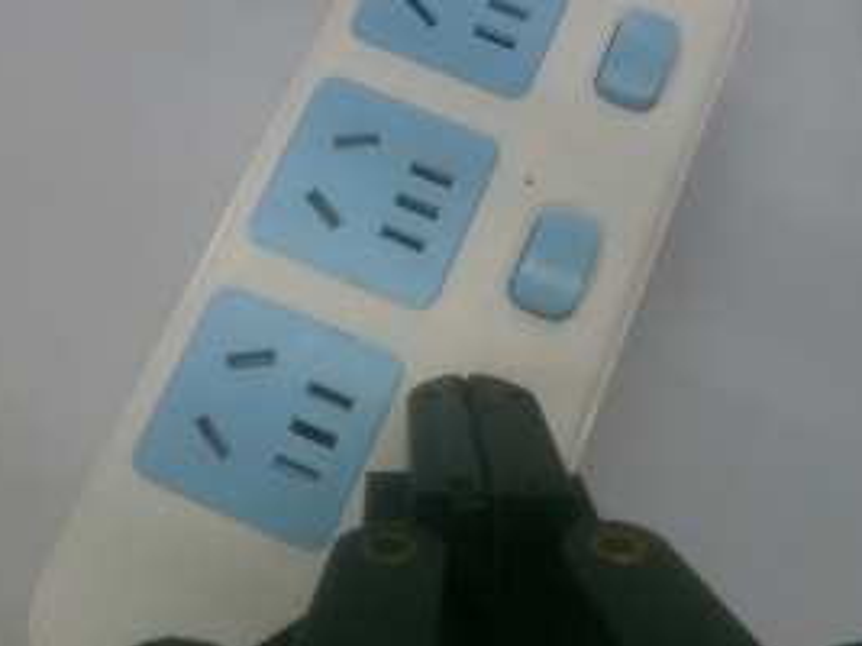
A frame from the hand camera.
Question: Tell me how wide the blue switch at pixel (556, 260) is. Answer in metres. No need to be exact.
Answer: About 0.01 m across.

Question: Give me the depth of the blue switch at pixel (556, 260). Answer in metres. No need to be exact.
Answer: Close to 0.11 m.

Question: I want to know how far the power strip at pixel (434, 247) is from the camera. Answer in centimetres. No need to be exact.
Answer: Roughly 12 cm from the viewpoint.

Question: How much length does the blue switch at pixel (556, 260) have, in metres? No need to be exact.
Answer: Best guess, 0.02 m.

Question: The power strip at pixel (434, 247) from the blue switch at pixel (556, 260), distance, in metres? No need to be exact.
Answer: Approximately 0.02 m.

